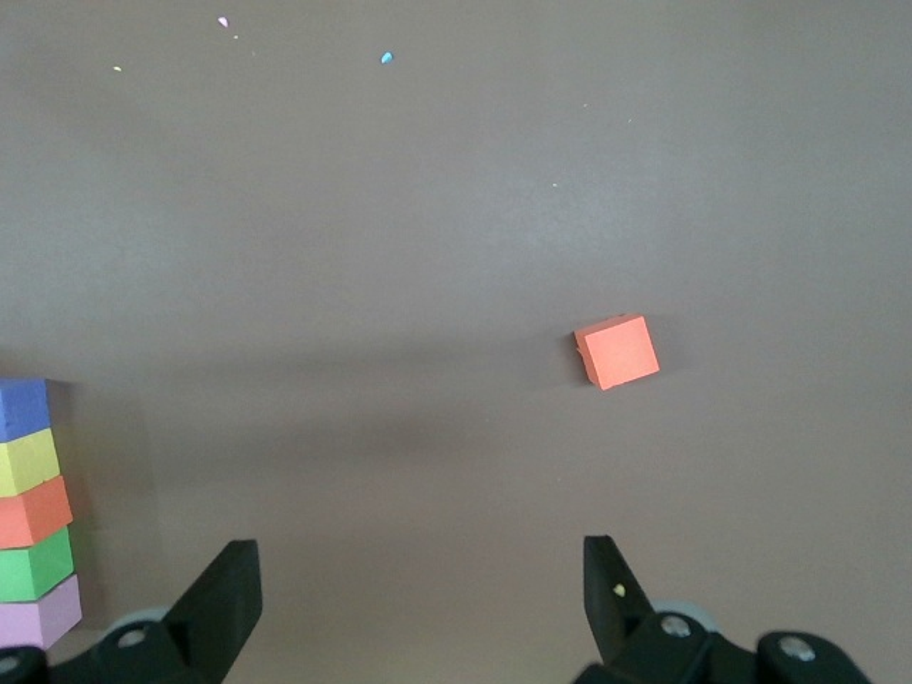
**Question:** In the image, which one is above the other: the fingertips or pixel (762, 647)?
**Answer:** The fingertips appear above pixel (762, 647) in the image.

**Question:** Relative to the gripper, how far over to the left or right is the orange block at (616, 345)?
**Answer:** I'd say 0.172 m to the right.

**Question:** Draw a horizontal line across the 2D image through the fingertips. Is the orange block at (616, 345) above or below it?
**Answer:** The orange block at (616, 345) appears above the fingertips in the 2D image.

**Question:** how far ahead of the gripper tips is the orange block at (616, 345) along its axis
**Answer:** 0.392 m or so.

